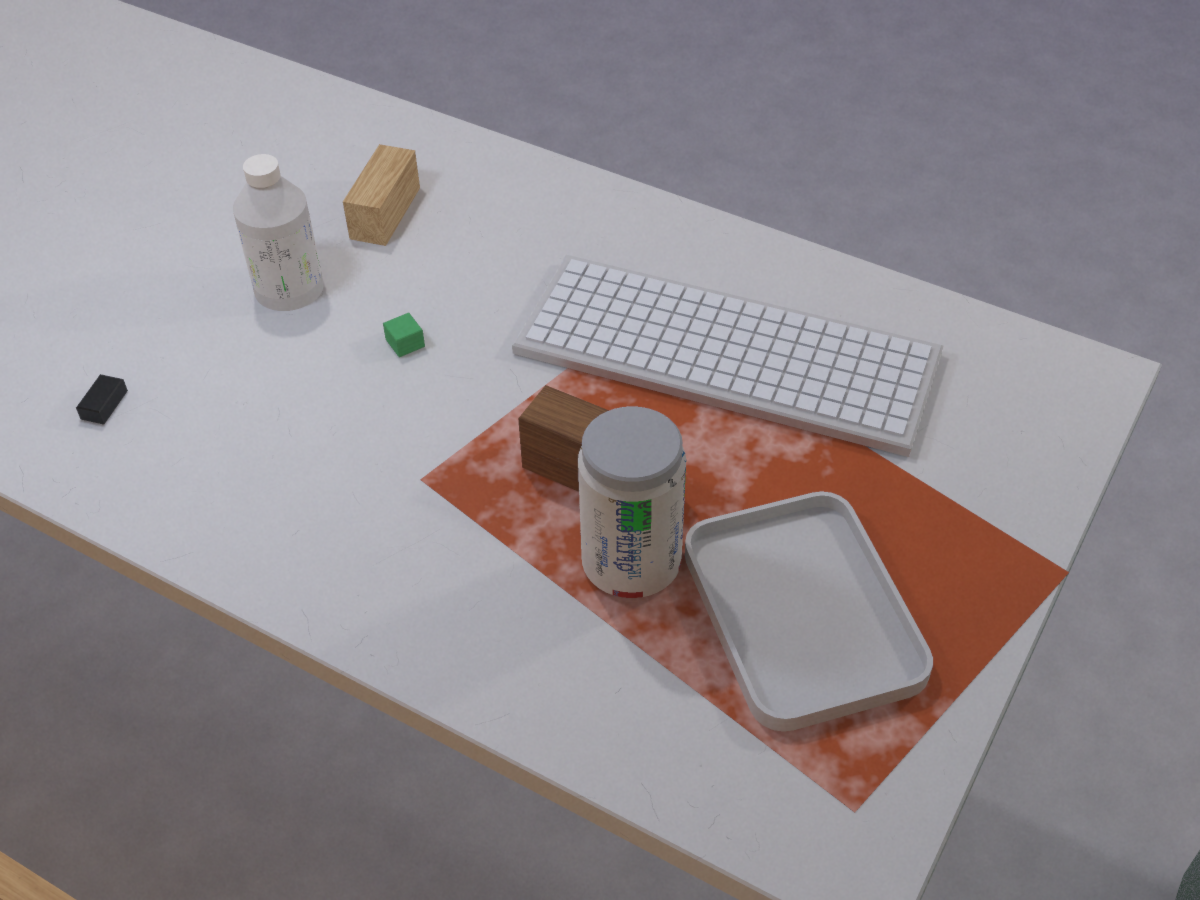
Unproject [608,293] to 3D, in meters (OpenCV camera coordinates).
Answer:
(0.008, -0.143, 1.319)

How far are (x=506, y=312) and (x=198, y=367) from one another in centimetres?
27.9

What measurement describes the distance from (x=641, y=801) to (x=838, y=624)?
0.209 metres

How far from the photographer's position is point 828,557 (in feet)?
3.715

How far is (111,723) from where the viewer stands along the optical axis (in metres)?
1.945

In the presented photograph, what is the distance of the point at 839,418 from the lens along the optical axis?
3.981ft

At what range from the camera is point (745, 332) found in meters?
1.282

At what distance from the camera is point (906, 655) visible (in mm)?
1071

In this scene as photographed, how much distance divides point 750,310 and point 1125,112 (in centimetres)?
184.5

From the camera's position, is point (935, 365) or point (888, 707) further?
point (935, 365)

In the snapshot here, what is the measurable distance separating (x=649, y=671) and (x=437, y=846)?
858 mm

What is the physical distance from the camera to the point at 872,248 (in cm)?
256.9

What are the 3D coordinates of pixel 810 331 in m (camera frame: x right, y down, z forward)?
(0.187, -0.105, 1.285)

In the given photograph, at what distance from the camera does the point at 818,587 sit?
1.113 m

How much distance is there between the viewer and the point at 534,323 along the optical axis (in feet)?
4.246

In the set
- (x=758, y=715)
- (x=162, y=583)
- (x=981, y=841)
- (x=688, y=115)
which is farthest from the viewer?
(x=688, y=115)

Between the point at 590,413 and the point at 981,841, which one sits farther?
the point at 981,841
